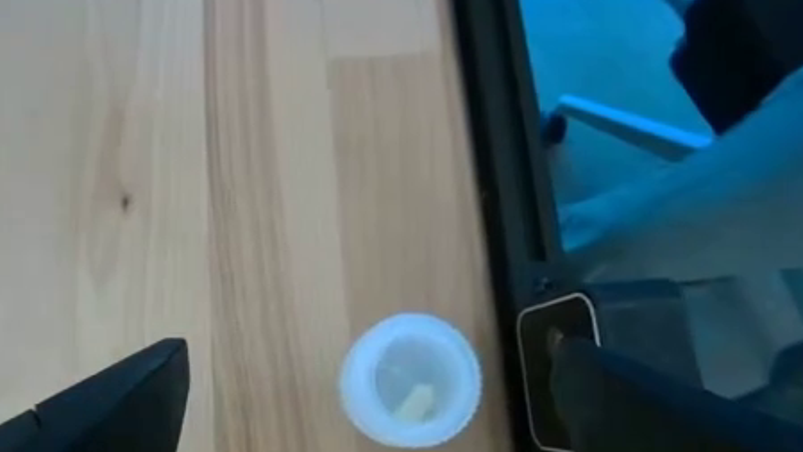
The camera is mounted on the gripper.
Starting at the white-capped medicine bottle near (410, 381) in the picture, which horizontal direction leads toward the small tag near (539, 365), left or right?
right

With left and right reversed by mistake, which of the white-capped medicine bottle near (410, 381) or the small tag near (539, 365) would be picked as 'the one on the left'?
the small tag

